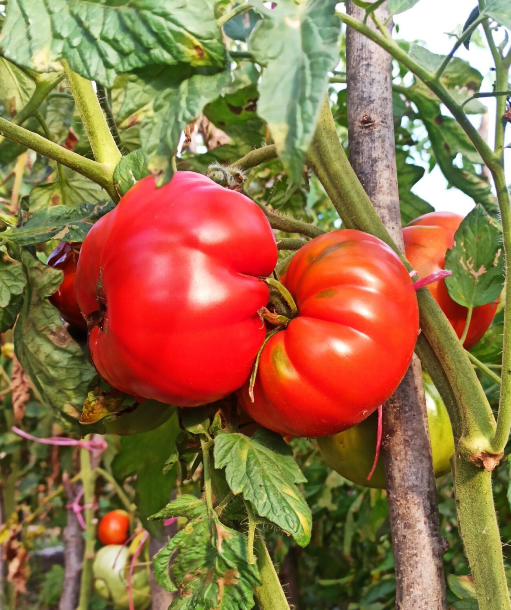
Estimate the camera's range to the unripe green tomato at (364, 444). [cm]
Approximately 43.0cm

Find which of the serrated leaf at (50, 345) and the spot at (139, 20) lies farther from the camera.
The serrated leaf at (50, 345)

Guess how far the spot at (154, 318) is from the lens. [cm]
Approximately 34.5cm

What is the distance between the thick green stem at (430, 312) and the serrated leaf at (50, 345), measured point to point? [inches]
Approximately 7.2in

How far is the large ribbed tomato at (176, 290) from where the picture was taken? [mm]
Approximately 346mm

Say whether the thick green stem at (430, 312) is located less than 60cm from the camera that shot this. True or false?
True

